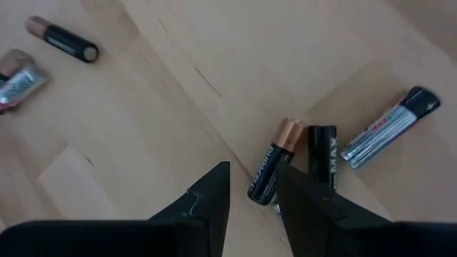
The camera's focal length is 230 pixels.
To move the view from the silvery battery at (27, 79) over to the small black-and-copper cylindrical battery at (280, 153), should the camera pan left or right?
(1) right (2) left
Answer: (1) right
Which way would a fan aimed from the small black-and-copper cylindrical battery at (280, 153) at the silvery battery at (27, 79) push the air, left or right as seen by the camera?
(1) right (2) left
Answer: (2) left
